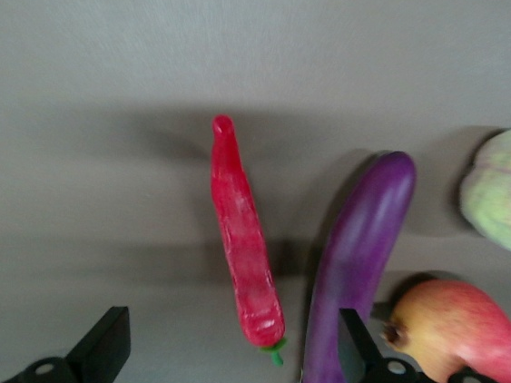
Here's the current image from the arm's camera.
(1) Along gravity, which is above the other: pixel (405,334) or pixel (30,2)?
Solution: pixel (405,334)
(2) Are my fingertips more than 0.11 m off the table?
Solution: no
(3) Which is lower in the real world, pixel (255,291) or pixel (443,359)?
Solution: pixel (255,291)
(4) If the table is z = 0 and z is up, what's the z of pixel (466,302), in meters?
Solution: 0.041 m
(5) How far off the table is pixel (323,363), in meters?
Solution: 0.036 m
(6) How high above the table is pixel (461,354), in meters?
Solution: 0.059 m
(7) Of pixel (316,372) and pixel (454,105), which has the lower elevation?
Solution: pixel (454,105)
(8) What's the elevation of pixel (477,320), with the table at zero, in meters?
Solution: 0.050 m
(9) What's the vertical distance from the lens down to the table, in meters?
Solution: 0.212 m
